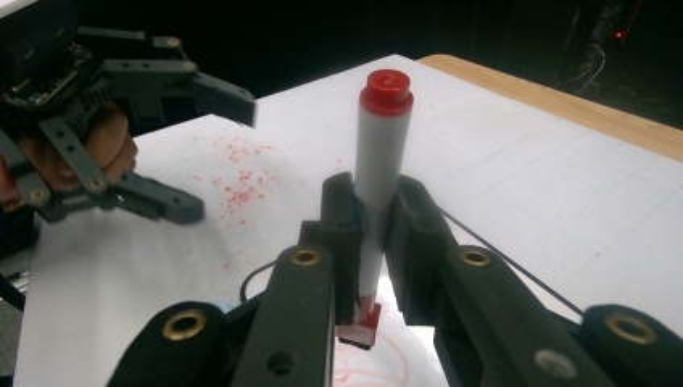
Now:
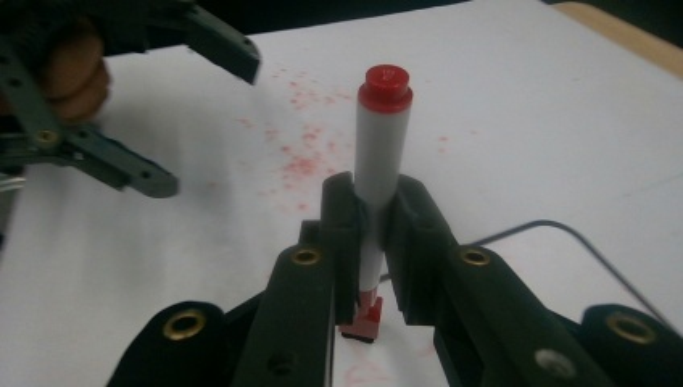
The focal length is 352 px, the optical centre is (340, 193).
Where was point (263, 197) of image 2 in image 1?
[215, 221]
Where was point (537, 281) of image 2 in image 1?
hidden
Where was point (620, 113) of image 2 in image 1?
[460, 123]
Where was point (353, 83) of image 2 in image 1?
[274, 137]
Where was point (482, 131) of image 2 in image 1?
hidden
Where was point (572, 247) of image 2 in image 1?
hidden
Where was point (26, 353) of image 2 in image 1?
[58, 346]
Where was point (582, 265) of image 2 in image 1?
hidden
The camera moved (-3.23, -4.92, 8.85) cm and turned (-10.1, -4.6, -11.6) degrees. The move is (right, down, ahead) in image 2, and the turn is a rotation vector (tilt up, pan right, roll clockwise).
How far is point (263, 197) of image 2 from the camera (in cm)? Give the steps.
Match in image 1: (215, 221)
Lens distortion: small
Corrected for the turn = (215, 221) rotated by (10.1, 4.6, 11.6) degrees = (248, 137)
Disparity in y = 137 − 197 = -60 px
Pixels from centre = 137 − 193 = -56 px
Depth = (focal length × move down − pixels from centre × move ahead) ÷ disparity = (352 × (-4.92) − (-56) × 8.85) ÷ (-60) = (-1731.84 − (-495.6)) ÷ (-60) = -1236.24 ÷ (-60) = 20.6 cm
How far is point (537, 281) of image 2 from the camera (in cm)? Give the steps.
Match in image 1: hidden, so can't triangulate
Estimated depth ≈ 16.9 cm
